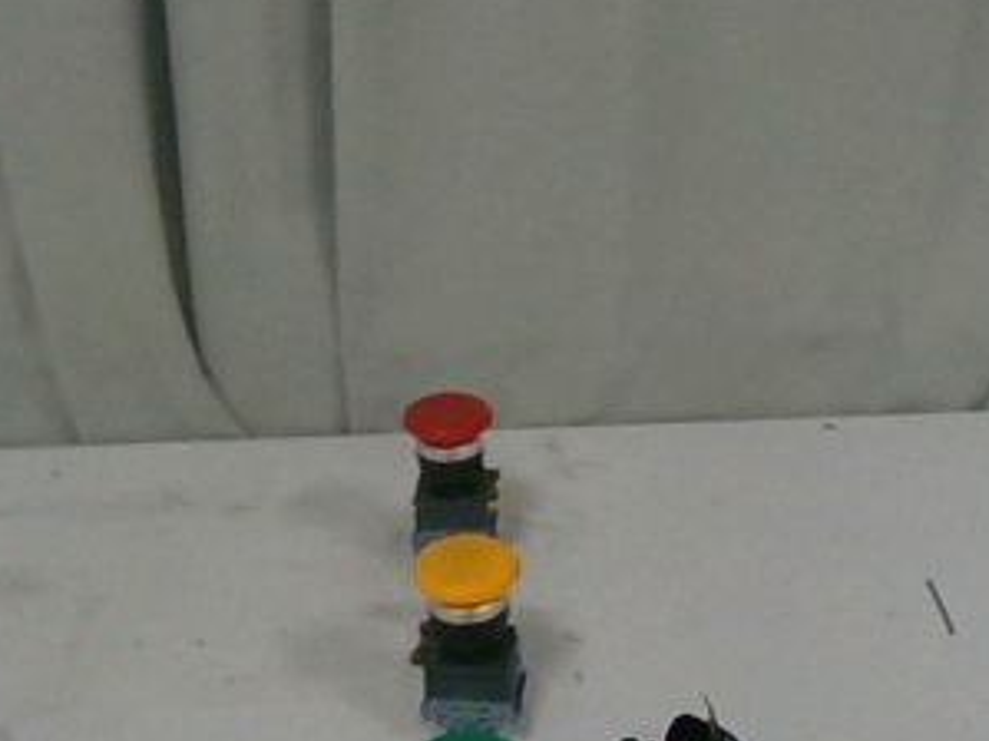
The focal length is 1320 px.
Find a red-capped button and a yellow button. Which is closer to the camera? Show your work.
Red-capped button: pixel (444, 418), depth: about 55.3 cm
Yellow button: pixel (468, 570), depth: about 45.7 cm
Compare the depths: 45.7 < 55.3
Answer: yellow button
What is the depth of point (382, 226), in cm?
60.6
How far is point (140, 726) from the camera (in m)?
0.508
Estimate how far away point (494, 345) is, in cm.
65.4
